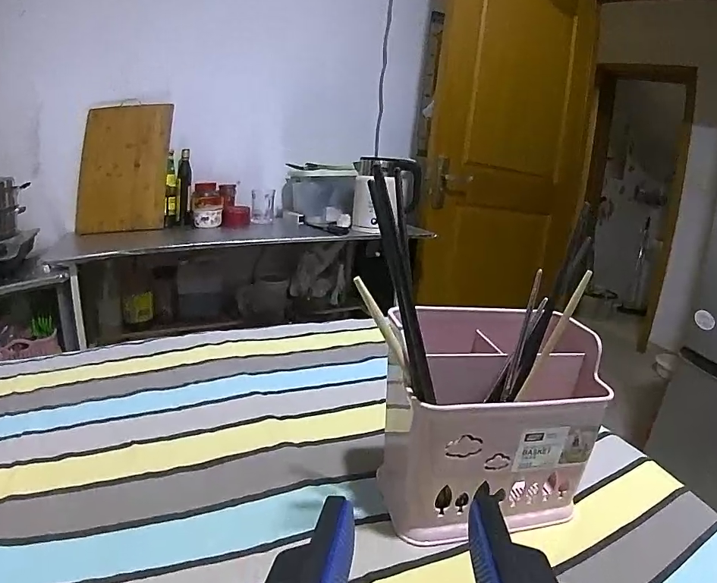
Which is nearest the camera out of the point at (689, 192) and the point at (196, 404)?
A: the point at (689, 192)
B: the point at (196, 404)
B
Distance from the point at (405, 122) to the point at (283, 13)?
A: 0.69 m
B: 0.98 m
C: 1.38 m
A
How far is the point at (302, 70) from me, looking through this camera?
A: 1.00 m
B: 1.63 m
B
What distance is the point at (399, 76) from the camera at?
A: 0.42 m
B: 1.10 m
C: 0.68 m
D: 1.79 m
D
